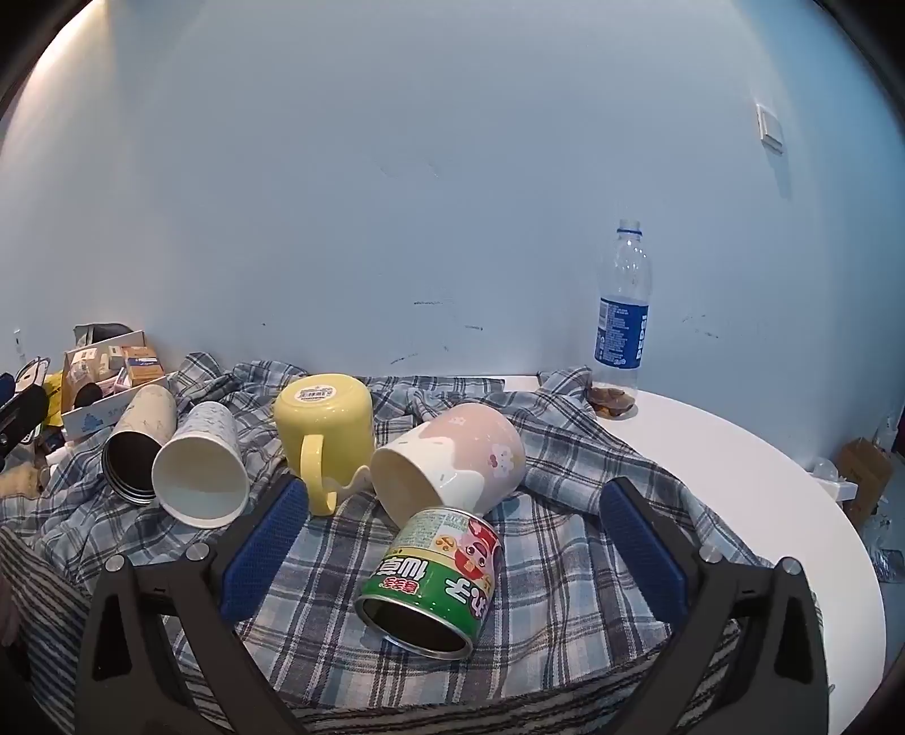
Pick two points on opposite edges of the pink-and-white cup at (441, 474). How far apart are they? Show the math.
Actual size ≈ 11.5 cm
Edge pixels: (383, 506), (518, 434)
Size in the image = sqrt((518 - 383)^2 + (506 - 434)^2) = 153 px
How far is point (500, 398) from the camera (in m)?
0.397
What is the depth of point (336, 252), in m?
0.450
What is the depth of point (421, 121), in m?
0.379
